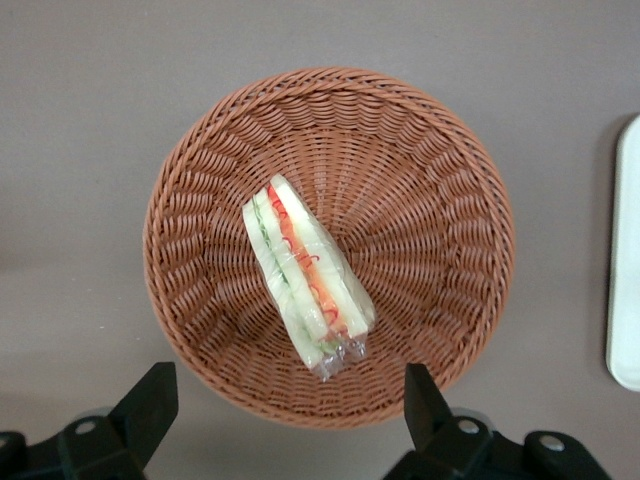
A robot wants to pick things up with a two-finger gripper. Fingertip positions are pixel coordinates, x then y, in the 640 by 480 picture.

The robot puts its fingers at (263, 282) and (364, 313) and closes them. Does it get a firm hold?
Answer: No

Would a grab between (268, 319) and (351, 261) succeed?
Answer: Yes

